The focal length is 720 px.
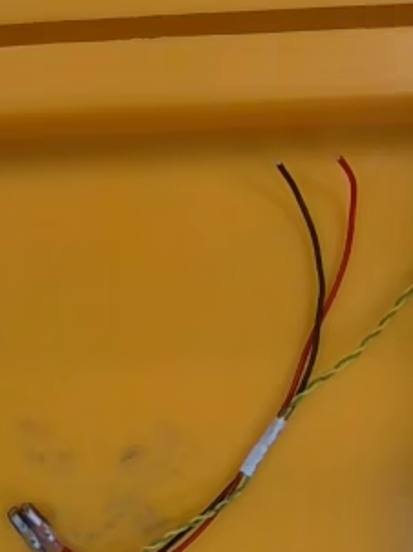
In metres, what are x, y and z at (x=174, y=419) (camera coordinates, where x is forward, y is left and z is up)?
(0.251, 0.011, -0.050)

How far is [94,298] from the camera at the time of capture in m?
0.24

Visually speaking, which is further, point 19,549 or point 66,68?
point 19,549

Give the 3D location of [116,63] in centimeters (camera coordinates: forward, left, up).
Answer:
(16.8, 2.1, 4.9)

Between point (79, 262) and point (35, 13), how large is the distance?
0.09 meters

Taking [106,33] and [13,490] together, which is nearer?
[106,33]

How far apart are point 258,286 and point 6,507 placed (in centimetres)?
11.9

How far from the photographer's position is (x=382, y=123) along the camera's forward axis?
24.2 centimetres

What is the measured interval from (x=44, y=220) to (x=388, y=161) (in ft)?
0.37

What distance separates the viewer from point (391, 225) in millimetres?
248

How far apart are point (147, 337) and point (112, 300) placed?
1.7cm

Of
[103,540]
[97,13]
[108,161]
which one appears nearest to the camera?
[97,13]

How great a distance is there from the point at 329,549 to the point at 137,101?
18.2 cm

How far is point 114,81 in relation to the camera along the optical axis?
0.17m

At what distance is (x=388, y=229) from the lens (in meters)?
0.25

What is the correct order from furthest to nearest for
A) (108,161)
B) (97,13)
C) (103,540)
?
1. (103,540)
2. (108,161)
3. (97,13)

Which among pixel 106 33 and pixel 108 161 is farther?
pixel 108 161

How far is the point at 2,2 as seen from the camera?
16.2cm

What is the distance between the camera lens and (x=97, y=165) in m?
0.23

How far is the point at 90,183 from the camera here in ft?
0.77

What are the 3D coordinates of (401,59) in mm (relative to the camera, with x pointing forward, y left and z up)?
(175, -44, 49)

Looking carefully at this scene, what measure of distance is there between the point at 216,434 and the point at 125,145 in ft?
0.34

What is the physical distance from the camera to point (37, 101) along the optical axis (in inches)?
6.58
